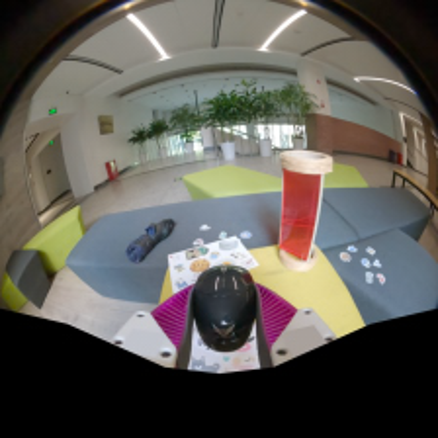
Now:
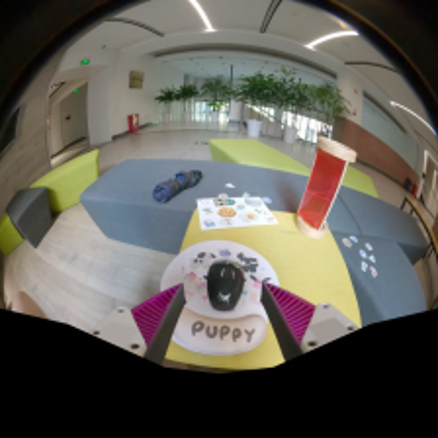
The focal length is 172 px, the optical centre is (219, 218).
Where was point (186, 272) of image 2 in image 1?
hidden
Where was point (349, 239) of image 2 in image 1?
[346, 251]
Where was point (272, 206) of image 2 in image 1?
[252, 241]
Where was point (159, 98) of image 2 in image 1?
[132, 140]
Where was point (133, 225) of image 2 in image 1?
[120, 285]
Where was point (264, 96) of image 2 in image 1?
[231, 115]
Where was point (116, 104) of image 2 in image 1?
[91, 153]
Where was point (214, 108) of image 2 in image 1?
[186, 139]
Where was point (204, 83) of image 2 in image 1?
[171, 115]
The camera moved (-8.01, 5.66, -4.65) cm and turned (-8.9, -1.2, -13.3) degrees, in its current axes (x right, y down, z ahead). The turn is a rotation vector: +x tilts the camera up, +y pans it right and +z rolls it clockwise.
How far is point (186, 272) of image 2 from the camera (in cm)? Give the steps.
Match in image 1: hidden, so can't triangulate
Depth ≈ 31.7 cm
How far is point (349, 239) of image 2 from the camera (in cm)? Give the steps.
Match in image 1: (346, 251)
Lens distortion: too large to triangulate
Depth ≈ 48.4 cm
